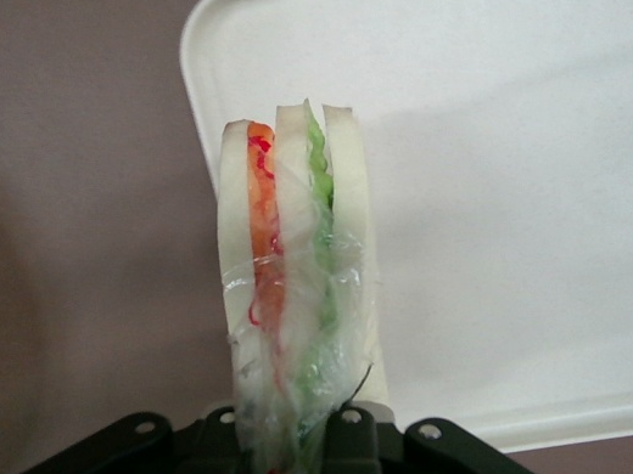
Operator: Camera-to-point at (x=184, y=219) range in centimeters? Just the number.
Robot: 25.9
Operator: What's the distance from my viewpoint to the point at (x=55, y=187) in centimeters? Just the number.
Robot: 26.4
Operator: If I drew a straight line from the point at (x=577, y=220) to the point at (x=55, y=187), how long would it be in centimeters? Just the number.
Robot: 27.8
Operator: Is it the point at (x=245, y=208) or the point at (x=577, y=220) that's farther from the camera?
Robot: point at (x=577, y=220)
